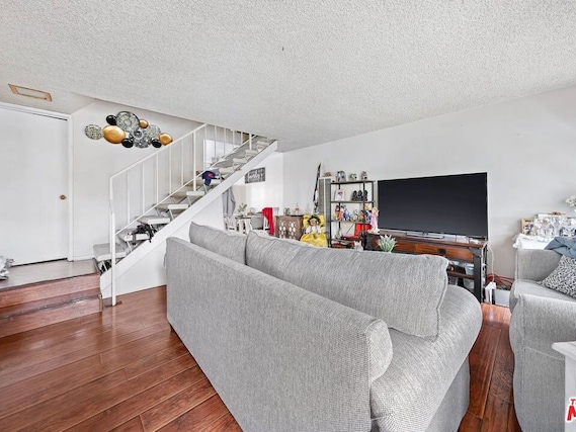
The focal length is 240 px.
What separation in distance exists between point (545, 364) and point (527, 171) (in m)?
2.53

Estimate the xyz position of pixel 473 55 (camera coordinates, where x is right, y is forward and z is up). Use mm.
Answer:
(1407, 1832, 1221)

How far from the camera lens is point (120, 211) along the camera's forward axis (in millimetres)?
3773

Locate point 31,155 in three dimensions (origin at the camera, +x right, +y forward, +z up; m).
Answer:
(-3.23, 3.12, 0.77)

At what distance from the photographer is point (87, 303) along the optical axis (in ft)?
7.82

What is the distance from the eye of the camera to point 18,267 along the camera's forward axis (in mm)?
2884

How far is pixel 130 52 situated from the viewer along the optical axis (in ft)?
5.98

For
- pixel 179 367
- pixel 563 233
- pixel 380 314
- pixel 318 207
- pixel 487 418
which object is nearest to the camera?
pixel 380 314

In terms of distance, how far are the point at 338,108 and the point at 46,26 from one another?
2.55 m

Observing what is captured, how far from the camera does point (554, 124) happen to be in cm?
247

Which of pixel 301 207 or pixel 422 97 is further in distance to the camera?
pixel 301 207

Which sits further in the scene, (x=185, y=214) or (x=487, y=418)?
(x=185, y=214)

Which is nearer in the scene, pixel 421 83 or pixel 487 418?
pixel 487 418

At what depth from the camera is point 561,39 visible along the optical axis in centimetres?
165

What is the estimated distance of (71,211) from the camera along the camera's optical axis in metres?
3.36

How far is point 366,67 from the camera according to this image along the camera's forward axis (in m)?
2.01

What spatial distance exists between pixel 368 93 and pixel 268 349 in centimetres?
257

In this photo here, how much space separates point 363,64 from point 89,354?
301 cm

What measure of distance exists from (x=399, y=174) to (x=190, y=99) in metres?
2.99

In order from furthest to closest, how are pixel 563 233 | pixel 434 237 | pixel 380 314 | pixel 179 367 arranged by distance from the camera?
pixel 434 237 → pixel 563 233 → pixel 179 367 → pixel 380 314

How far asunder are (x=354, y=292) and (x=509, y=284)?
2.93 meters

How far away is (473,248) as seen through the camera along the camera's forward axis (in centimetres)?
253

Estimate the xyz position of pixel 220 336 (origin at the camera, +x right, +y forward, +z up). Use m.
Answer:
(-0.33, 1.21, -0.59)
